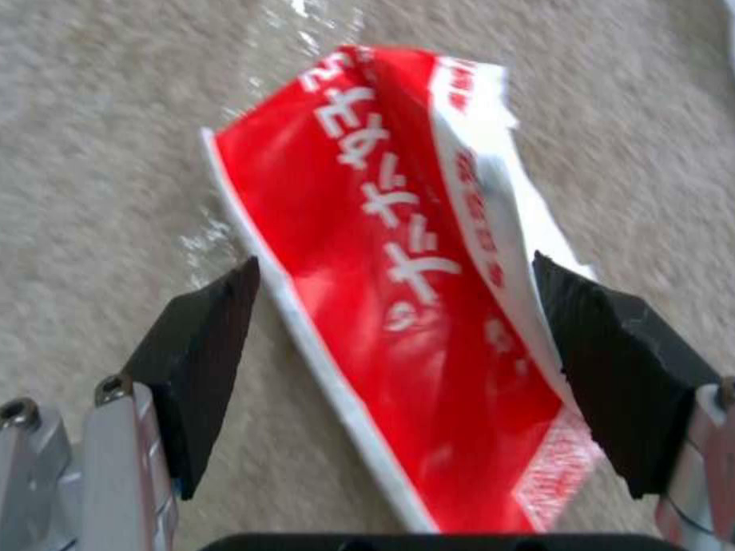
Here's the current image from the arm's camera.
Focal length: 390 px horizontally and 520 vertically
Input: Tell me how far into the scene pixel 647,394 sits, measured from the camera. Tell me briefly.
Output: Around 86 mm.
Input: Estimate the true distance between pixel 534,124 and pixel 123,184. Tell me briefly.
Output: 166 mm or so.
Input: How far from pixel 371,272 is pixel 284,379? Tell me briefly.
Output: Straight line: 46 mm.
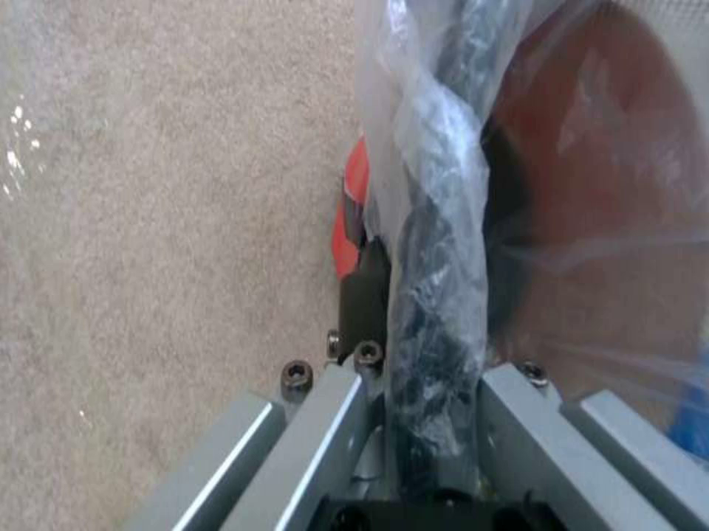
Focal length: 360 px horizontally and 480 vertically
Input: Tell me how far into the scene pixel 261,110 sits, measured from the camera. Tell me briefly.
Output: Around 313 mm.
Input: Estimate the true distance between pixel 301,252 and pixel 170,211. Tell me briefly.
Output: 116 mm or so.
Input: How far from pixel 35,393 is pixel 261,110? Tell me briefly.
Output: Straight line: 267 mm.
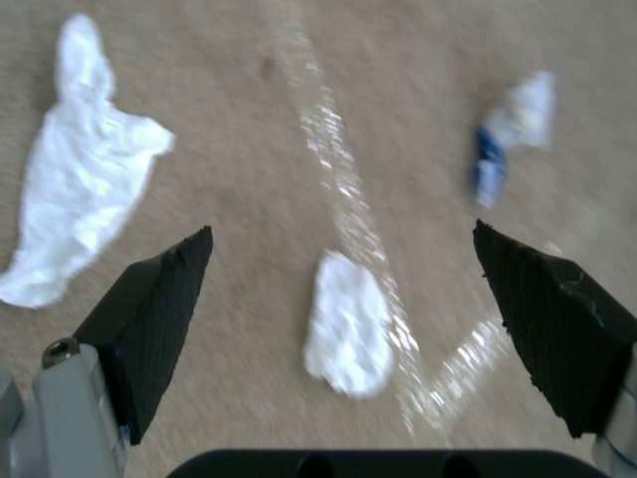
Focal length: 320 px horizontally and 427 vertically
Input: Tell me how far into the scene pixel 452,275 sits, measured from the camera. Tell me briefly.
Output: Around 378 mm.
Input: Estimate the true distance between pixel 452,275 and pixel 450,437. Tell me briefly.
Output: 135 mm or so.
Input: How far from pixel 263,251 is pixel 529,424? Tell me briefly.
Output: Straight line: 387 mm.
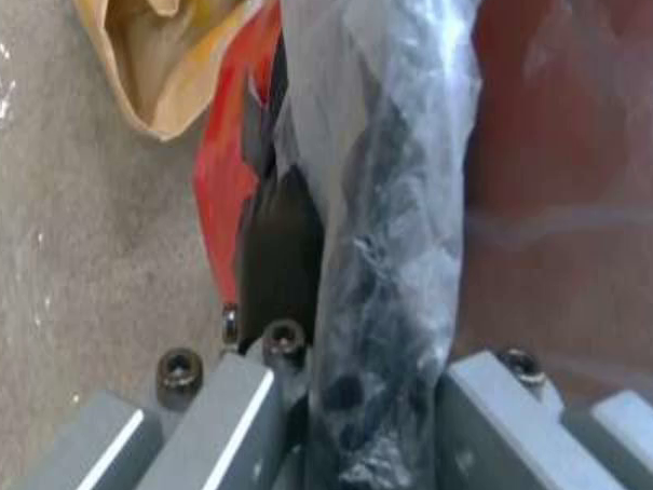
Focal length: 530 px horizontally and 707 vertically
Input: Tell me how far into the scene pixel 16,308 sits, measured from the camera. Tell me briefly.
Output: Around 340 mm.
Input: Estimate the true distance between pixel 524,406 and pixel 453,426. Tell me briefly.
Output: 12 mm or so.
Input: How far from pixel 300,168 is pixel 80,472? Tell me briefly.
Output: Straight line: 65 mm.
